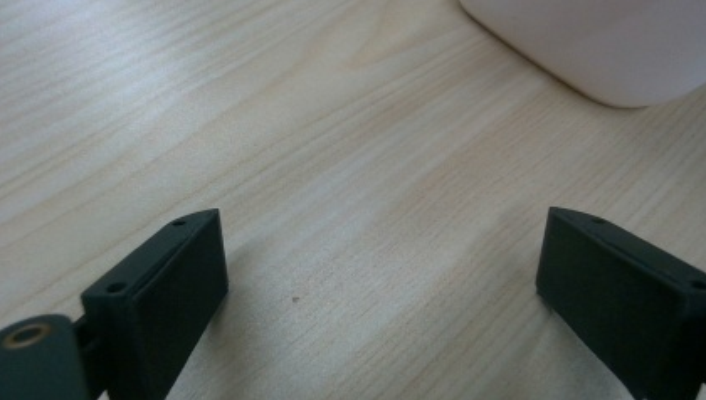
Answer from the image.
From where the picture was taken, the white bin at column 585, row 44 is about 12.6 cm away.
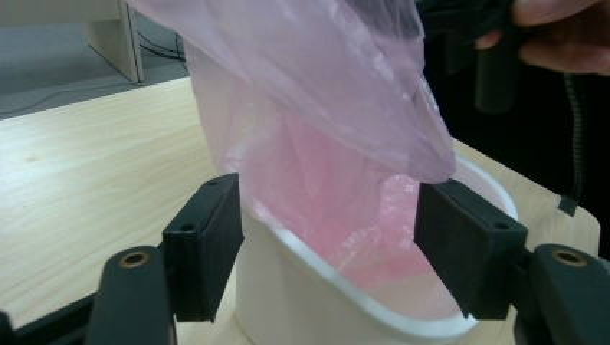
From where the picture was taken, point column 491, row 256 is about 6.8 cm away.
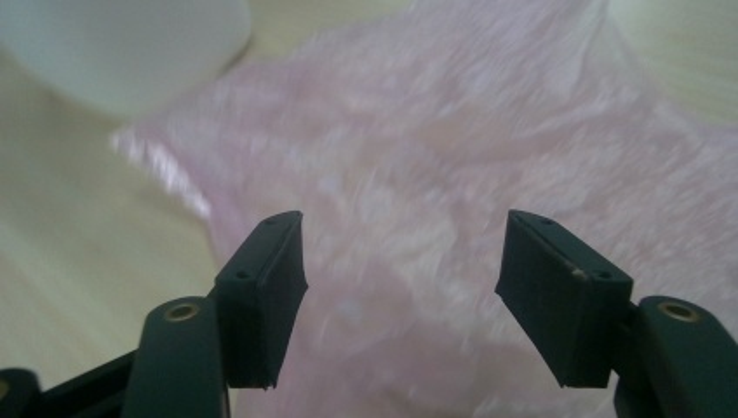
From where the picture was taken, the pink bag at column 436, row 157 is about 18.0 cm away.
